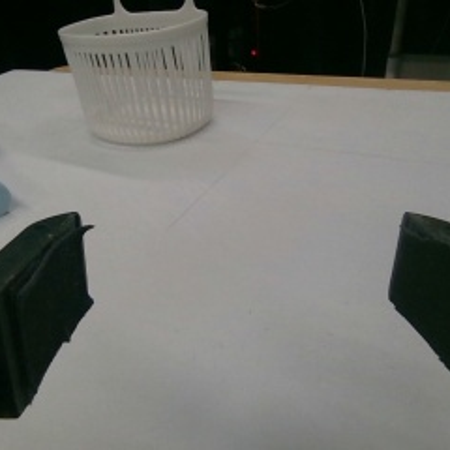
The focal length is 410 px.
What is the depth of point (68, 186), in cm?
31.8
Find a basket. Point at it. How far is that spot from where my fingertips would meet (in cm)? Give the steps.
Where the fingertips would meet: at (237, 248), depth ≈ 11.2 cm
Basket: at (135, 51), depth ≈ 30.7 cm
Forward = object depth - fingertip depth = 30.7 - 11.2 = 19.5 cm
Right of the fingertips ≈ -6.1 cm
Down from the fingertips ≈ -13.7 cm
Distance = √(forward² + right² + down²) = √(19.5² + (-6.1)² + (-13.7)²) = 24.6 cm
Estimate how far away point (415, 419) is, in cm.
14.4
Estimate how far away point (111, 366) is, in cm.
17.7
